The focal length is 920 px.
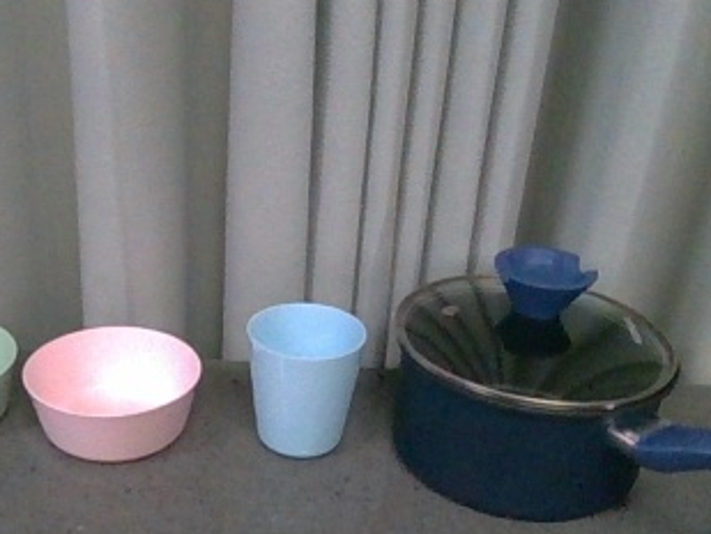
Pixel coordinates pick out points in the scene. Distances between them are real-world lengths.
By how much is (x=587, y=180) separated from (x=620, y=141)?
3.7 cm

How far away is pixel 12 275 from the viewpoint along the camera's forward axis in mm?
672

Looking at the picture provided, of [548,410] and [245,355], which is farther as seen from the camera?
[245,355]

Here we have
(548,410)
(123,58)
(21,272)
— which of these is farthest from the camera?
(21,272)

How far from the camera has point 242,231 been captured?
663 mm

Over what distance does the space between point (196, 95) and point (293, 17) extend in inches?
3.76

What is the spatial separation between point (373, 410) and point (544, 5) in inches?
11.08

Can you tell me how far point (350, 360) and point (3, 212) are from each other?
11.23 inches

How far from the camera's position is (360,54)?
605mm

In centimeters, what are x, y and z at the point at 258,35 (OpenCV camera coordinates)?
(-6.3, -14.5, 59.6)

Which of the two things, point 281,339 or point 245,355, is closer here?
point 281,339

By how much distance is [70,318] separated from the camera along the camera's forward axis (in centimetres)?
70.1

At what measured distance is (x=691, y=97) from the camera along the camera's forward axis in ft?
2.158

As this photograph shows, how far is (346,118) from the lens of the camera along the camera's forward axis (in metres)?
0.624

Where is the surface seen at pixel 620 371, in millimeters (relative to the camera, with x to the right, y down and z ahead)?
(152, 62, 558)

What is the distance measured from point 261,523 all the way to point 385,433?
131mm

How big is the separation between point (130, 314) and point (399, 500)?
0.247 metres

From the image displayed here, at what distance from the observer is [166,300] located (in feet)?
2.224

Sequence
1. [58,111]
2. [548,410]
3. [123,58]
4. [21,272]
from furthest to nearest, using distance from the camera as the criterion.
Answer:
1. [21,272]
2. [58,111]
3. [123,58]
4. [548,410]

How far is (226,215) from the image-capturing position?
26.54 inches

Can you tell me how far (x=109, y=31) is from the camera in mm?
576

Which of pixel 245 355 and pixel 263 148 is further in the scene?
pixel 245 355

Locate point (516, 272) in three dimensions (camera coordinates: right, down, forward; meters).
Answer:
(0.094, 0.005, 0.570)
